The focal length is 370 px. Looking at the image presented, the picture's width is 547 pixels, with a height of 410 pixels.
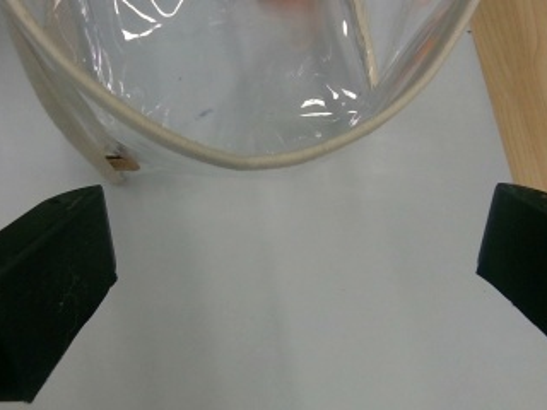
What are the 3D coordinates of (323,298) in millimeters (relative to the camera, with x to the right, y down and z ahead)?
(42, 77, 306)

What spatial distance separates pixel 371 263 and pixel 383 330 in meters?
0.06

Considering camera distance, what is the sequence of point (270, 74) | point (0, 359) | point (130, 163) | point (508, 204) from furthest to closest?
point (270, 74), point (130, 163), point (508, 204), point (0, 359)

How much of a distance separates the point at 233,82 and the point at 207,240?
0.438 feet

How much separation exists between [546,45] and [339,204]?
25.2 centimetres

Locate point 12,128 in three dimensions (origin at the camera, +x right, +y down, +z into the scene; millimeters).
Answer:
(-213, -62, 298)

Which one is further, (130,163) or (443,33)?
(130,163)

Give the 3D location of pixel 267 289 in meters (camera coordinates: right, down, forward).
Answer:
(-0.005, 0.069, 0.303)

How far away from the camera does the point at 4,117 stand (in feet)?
0.98

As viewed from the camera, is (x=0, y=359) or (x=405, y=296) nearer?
(x=0, y=359)

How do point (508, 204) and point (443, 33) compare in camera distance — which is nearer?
point (508, 204)

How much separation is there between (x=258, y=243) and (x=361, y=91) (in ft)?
0.51

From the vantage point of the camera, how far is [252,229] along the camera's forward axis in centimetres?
30.6

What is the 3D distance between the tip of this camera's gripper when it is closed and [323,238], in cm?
20.1

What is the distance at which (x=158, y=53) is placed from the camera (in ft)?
1.02

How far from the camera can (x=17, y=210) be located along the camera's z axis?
294mm

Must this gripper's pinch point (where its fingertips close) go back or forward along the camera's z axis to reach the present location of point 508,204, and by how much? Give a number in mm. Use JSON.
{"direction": "back", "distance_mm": 30}

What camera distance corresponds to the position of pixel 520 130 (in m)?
0.34

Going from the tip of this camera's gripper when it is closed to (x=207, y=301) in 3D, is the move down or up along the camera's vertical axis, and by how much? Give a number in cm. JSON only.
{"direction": "down", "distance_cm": 6.9}

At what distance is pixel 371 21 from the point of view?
322 millimetres

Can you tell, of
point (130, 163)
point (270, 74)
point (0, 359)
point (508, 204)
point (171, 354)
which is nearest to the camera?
point (0, 359)

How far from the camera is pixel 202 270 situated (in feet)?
0.99

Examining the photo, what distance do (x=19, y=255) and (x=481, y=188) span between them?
0.34 metres

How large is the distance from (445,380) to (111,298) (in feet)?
0.92

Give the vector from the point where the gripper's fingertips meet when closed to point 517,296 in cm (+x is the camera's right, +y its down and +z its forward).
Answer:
(4.6, 1.2, -3.0)

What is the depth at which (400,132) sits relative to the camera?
0.32 m

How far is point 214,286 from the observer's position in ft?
0.98
